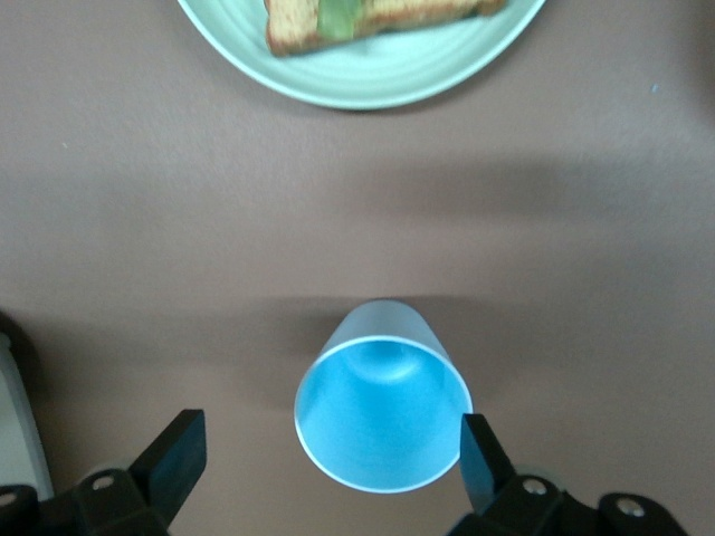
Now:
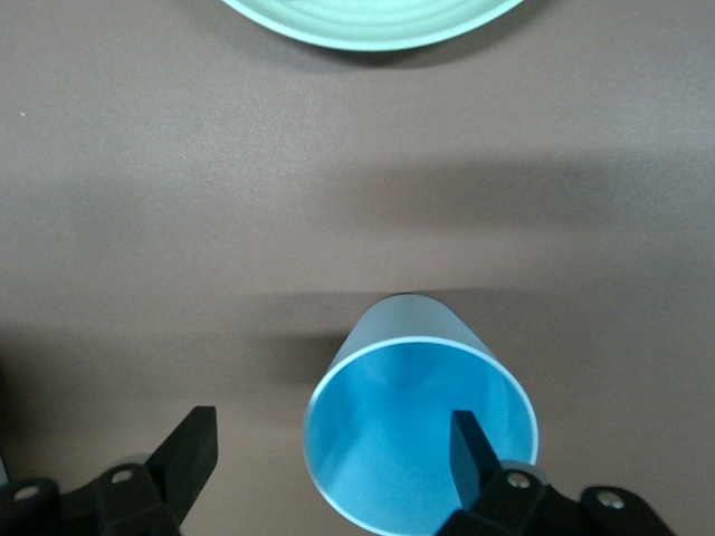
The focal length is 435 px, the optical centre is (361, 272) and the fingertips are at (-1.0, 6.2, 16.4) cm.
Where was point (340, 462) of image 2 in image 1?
[322, 432]
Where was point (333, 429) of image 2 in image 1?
[318, 406]
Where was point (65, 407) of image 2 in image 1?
[85, 375]
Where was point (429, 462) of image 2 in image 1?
[395, 436]
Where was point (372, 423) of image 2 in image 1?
[350, 404]
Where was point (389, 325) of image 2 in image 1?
[368, 325]
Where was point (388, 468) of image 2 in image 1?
[360, 439]
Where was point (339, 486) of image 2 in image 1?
[321, 449]
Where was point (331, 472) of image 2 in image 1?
[315, 439]
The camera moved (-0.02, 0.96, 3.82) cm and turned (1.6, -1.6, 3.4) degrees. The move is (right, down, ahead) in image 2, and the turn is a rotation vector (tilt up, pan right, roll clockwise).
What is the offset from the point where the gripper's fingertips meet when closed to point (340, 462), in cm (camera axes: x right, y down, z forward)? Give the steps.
Match in image 1: (322, 432)
Lens distortion: small
Corrected for the turn = (322, 432) rotated by (-1.6, 1.6, -3.4) degrees = (344, 447)
Parallax in y = 447 - 462 = -15 px
Pixels from centre = 447 - 272 = 175 px
Depth = (focal length · move down - pixels from centre · move ahead) / parallax = (435 · 0.96 - 175 · 3.82) / (-15) = (417.6 - 668.5) / (-15) = -250.9 / (-15) = 16.7 cm
Right of the camera = (x - centre x) · depth / focal length = (340 - 361) · 16.7 / 435 = -0.8 cm
Down from the camera = (y - centre y) · depth / focal length = (462 - 272) · 16.7 / 435 = 7.3 cm
Offset = (right, down, depth) - fingertips = (-0.8, 7.3, 16.7) - (-1.0, 6.2, 16.4) = (0.2, 1.1, 0.3) cm
Is that point where the fingertips would close? maybe
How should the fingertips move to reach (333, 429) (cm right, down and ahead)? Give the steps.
Match in image 1: (318, 406)
Lens distortion: small
Corrected for the turn = (318, 406) rotated by (-1.6, 1.6, -3.4) degrees = (338, 421)
Parallax in y = 421 - 429 = -8 px, too small to triangulate
Depth ≈ 17.2 cm
Right of the camera = (x - centre x) · depth / focal length = (333 - 361) · 17.2 / 435 = -1.1 cm
Down from the camera = (y - centre y) · depth / focal length = (429 - 272) · 17.2 / 435 = 6.2 cm
Offset = (right, down, depth) - fingertips = (-1.1, 6.2, 17.2) - (-1.0, 6.2, 16.4) = (-0.1, 0.0, 0.8) cm
Is that point where the fingertips would close? maybe
